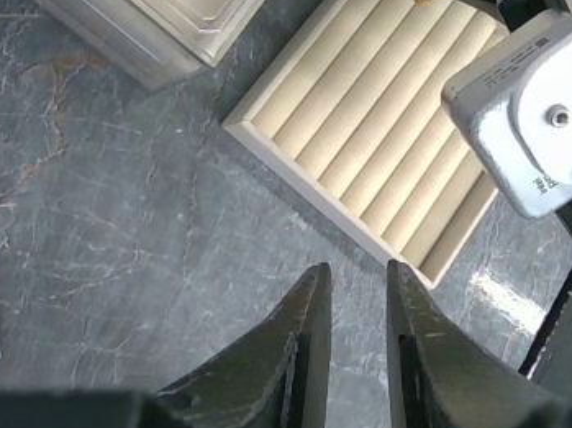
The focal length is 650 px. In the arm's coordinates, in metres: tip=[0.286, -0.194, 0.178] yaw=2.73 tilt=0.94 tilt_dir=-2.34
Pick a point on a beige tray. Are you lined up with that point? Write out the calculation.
Beige tray: at (345, 117)
Going straight down, the gripper lands at: (201, 224)
Gap right in the picture: about 0.069 m
Gap up in the picture: about 0.052 m
Picture right, in the arm's axes = (cos(yaw), sin(yaw)) = (cos(2.73), sin(2.73)) = (-0.916, 0.400)
Picture up, in the arm's axes = (-sin(yaw), cos(yaw)) = (-0.400, -0.916)
Move = gap right * picture right + gap up * picture up = 0.069 * (-0.916, 0.400) + 0.052 * (-0.400, -0.916) = (-0.084, -0.020) m
New position = tip + move = (0.286, -0.194) + (-0.084, -0.020) = (0.202, -0.214) m
Distance to move = sqrt((-0.084)^2 + (-0.020)^2) = 0.086 m
Lined up (within 0.02 m)? 0.086 >= 0.02, so no
